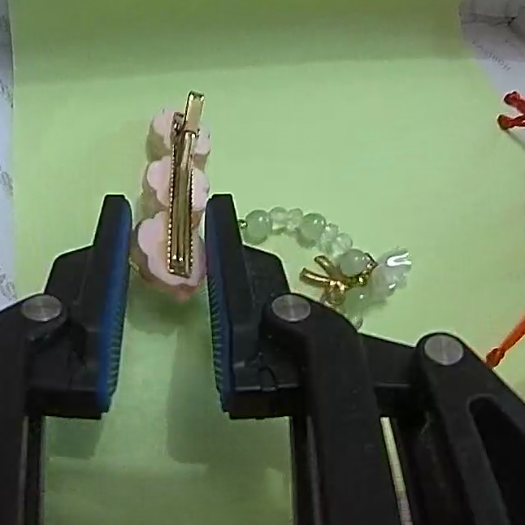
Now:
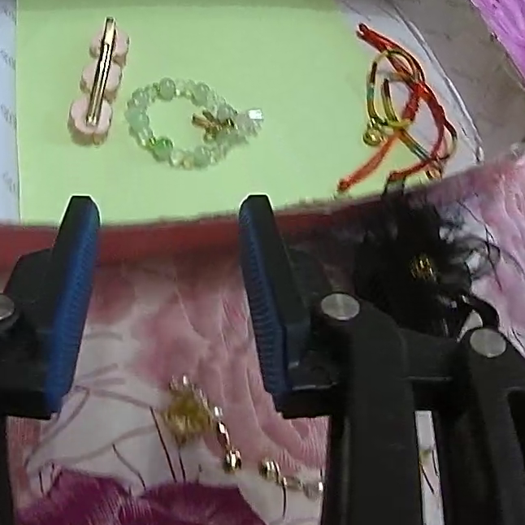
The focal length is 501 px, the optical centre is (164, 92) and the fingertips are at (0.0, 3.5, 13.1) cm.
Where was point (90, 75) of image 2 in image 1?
[163, 185]
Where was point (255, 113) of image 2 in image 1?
[399, 258]
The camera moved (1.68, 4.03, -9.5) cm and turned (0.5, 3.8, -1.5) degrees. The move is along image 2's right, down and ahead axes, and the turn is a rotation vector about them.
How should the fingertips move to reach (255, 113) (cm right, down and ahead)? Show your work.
In image 1: (399, 258)
Lens distortion: too large to triangulate
Estimated depth ≈ 22.5 cm
Right of the camera = (x − centre x) × depth / focal length = (255 − 164) × 22.5 / 501 = 4.1 cm
Down from the camera = (y − centre y) × depth / focal length = (113 − 92) × 22.5 / 501 = 0.9 cm
Offset = (right, down, depth) − fingertips = (4.1, 0.9, 22.5) − (0.0, 3.5, 13.1) = (4.1, -2.6, 9.4) cm
If I closed now, would that point be between the fingertips? no
